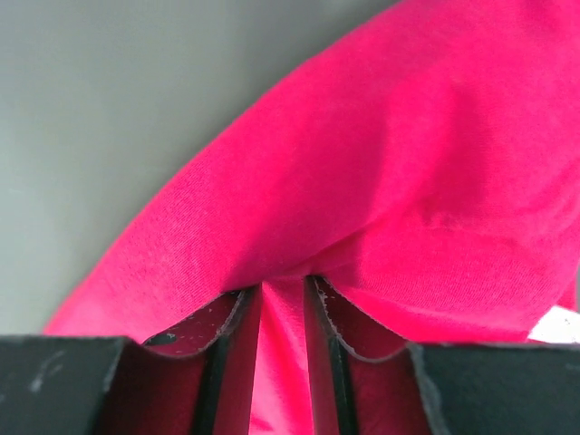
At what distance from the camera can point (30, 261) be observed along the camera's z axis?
16.4cm

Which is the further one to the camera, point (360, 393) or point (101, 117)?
point (101, 117)

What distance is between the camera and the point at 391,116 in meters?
0.11

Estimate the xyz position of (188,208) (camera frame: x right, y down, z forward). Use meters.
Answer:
(-0.036, -0.004, 0.125)

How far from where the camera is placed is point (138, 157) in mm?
130

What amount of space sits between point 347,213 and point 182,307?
74 mm

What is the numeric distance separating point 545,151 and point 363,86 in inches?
2.41

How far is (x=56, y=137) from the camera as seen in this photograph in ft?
0.42

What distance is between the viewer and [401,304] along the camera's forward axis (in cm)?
13.1

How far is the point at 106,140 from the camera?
0.418 ft

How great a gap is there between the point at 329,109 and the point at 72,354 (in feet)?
0.31

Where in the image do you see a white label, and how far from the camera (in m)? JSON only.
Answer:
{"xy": [557, 324], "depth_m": 0.147}

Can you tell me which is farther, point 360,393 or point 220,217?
point 220,217

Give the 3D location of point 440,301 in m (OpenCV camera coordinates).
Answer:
(0.055, 0.030, 0.129)

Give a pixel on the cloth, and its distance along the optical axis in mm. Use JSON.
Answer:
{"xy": [381, 181], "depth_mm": 116}

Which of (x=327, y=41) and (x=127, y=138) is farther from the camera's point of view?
(x=127, y=138)

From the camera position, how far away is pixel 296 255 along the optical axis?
0.13 m

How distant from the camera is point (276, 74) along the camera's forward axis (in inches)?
4.36

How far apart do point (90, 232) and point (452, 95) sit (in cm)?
14.8
